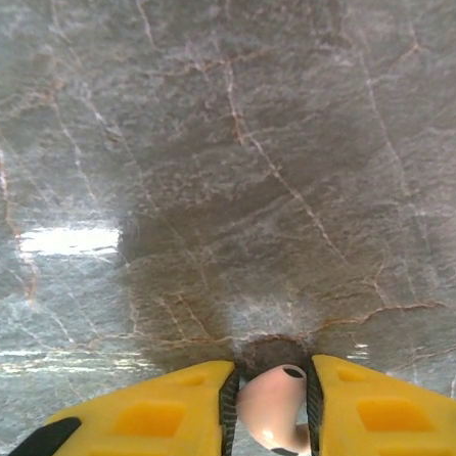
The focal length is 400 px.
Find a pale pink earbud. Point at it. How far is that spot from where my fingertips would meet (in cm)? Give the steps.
Where the fingertips would meet: pixel (271, 373), depth ≈ 9.3 cm
Pale pink earbud: pixel (269, 402), depth ≈ 8.7 cm
Ahead = object depth − fingertip depth = 8.7 − 9.3 = -0.6 cm
Right of the fingertips ≈ 0.0 cm
Down from the fingertips ≈ 0.4 cm
Straight-line distance = √(ahead² + right² + down²) = √((-0.6)² + 0.0² + 0.4²) = 0.7 cm
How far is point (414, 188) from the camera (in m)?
0.070
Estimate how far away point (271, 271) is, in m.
0.077
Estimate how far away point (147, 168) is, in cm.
6.5
